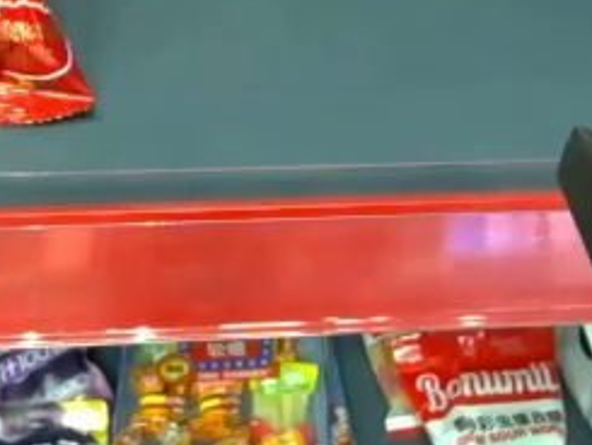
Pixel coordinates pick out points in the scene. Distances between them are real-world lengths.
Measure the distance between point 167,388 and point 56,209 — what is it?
346 mm

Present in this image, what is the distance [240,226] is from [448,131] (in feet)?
0.252

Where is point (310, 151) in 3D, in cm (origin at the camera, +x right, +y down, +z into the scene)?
(0.4, -2.1, 23.6)

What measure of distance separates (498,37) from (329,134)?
0.283ft

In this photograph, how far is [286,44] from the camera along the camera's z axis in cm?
27.0

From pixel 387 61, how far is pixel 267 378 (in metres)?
0.323

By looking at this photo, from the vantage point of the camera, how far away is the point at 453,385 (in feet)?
1.853

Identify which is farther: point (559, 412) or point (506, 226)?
point (559, 412)

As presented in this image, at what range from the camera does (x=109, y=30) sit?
0.855 feet

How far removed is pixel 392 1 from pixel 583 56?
2.74 inches

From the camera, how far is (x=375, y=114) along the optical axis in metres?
0.250

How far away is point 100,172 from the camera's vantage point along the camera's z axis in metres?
0.217

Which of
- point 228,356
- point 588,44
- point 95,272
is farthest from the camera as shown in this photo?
point 228,356

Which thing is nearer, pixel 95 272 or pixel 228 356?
pixel 95 272

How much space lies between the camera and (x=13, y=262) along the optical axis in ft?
0.680

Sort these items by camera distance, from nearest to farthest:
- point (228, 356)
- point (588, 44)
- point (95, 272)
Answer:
point (95, 272)
point (588, 44)
point (228, 356)

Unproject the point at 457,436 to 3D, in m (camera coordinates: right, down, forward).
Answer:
(0.104, 0.140, 0.544)

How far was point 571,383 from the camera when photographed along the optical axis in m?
0.584

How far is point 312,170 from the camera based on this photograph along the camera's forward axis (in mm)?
228

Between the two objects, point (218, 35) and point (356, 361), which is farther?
point (356, 361)

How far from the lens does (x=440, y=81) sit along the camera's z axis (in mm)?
266

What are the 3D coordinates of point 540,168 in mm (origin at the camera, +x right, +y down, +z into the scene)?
(71, -16, 243)

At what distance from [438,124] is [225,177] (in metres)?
0.072
